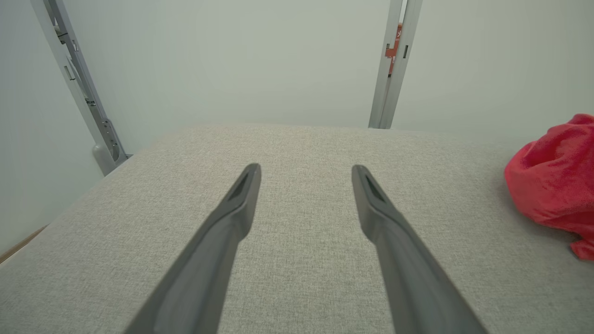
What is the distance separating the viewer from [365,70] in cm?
68.7

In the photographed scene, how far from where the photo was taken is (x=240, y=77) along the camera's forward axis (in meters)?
0.732

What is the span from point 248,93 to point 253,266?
2.133 feet

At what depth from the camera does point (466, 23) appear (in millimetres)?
595

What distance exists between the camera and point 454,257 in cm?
21.2

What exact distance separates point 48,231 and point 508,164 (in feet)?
1.844

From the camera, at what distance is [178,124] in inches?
33.13

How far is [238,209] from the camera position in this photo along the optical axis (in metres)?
0.079

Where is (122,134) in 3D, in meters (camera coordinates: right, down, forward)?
(-0.700, -0.100, 0.892)

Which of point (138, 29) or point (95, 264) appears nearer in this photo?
point (95, 264)

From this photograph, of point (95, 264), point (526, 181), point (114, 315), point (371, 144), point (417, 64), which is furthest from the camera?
point (417, 64)

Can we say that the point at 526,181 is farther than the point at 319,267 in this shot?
Yes

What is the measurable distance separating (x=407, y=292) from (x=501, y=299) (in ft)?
0.679

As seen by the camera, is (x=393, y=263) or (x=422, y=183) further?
(x=422, y=183)

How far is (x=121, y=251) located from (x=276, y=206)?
0.162 meters

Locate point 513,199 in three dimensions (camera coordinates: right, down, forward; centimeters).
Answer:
(25.1, 4.6, 25.3)

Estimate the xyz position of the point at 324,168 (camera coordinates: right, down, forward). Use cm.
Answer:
(4.0, 1.3, 32.8)

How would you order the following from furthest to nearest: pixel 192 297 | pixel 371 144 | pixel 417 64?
1. pixel 417 64
2. pixel 371 144
3. pixel 192 297

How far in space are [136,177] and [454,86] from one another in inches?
33.12

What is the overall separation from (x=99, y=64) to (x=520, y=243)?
111.8 cm

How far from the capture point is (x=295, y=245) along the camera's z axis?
0.738 feet

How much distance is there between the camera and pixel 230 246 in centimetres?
7.3

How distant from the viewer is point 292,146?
386 millimetres
